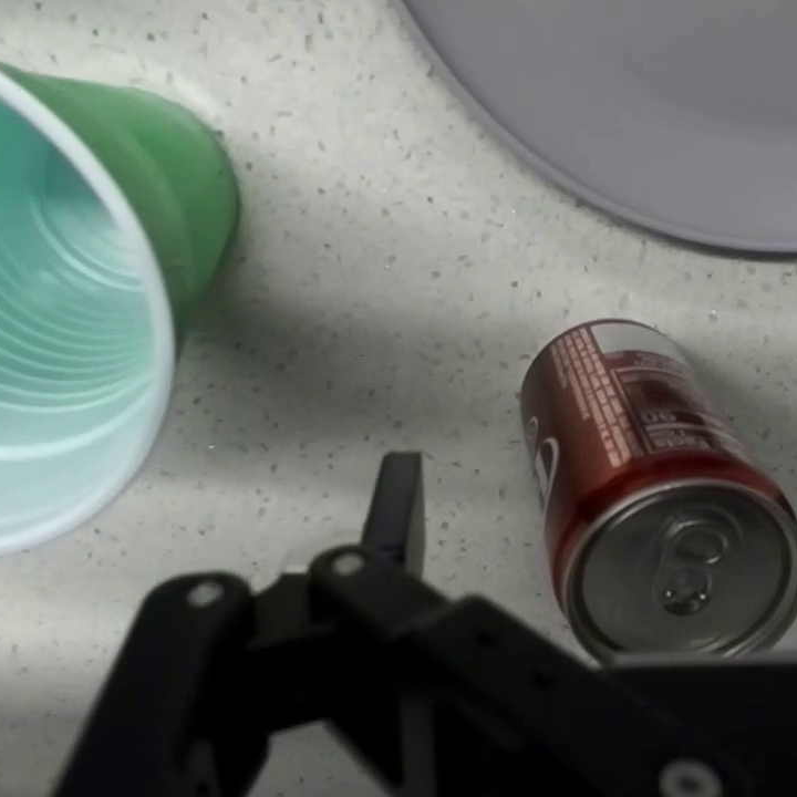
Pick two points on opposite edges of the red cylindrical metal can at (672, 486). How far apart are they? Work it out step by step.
Actual size: about 5.1 cm
Opposite edges: (543, 512), (759, 469)
Size in the image = sqrt((759 - 543)^2 + (512 - 469)^2) = 220 px
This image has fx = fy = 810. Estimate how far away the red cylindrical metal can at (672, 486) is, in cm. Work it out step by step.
Depth = focal length * actual size / size in the image = 810 * 5.1 / 220 = 18.8 cm
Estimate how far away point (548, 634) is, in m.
0.32
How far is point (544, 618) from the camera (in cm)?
31.2
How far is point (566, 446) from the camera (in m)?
0.20
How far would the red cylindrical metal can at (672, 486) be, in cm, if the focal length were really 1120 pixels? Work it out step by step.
Depth = focal length * actual size / size in the image = 1120 * 5.1 / 220 = 26.0 cm
